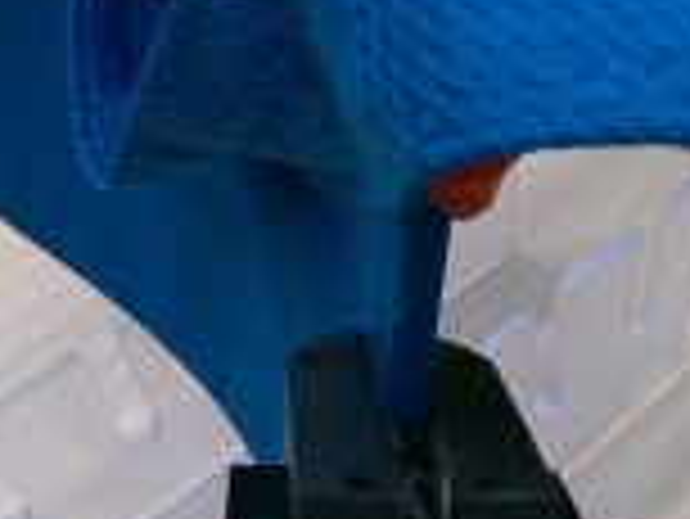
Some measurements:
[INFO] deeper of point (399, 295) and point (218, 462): Point (218, 462)
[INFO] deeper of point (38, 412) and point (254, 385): Point (38, 412)
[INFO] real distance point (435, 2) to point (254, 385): 11.5 cm
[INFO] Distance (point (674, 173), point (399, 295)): 29.4 cm
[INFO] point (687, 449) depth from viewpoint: 26.6 cm
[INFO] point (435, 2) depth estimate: 6.5 cm
